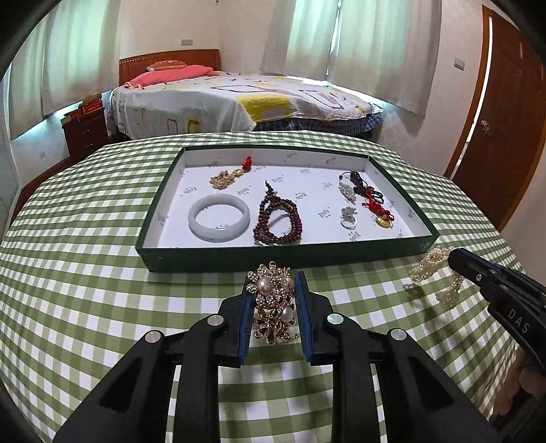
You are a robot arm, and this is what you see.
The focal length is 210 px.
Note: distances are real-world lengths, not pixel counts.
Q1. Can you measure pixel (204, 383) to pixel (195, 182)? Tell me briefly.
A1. Close to 27.5 cm.

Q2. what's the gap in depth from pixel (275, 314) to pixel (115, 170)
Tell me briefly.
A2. I'd say 19.0 cm.

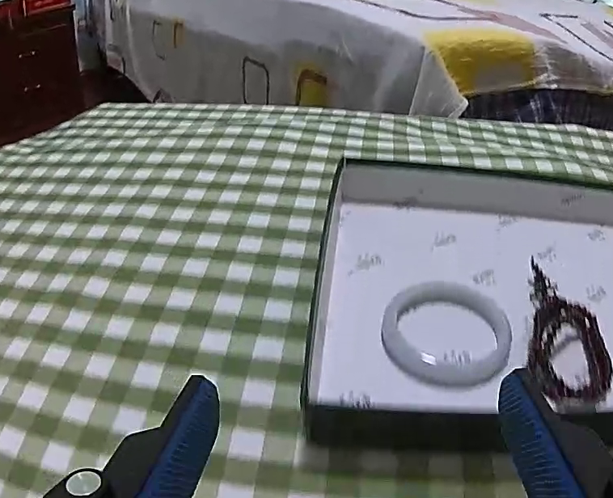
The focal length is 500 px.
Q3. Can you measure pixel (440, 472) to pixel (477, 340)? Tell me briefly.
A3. Close to 8.4 cm.

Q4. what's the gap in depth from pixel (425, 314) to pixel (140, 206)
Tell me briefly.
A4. I'd say 9.6 cm.

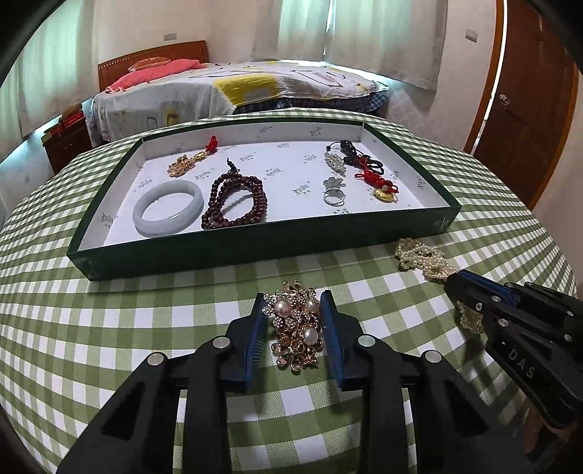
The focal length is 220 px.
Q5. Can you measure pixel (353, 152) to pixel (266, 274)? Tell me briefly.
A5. Close to 20.8 cm.

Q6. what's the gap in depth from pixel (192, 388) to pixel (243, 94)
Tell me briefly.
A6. I'd say 43.8 cm.

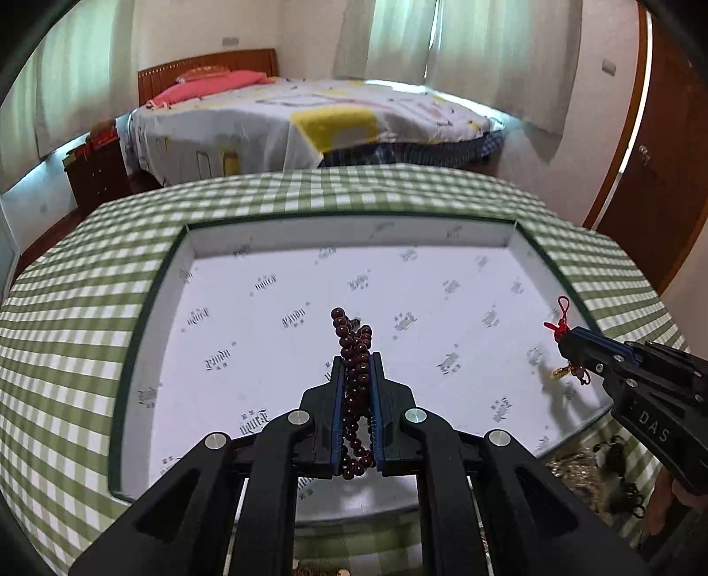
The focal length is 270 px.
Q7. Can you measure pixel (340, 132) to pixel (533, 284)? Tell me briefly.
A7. Close to 44.1 cm.

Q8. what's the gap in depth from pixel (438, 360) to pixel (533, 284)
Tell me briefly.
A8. I'd say 6.3 cm.

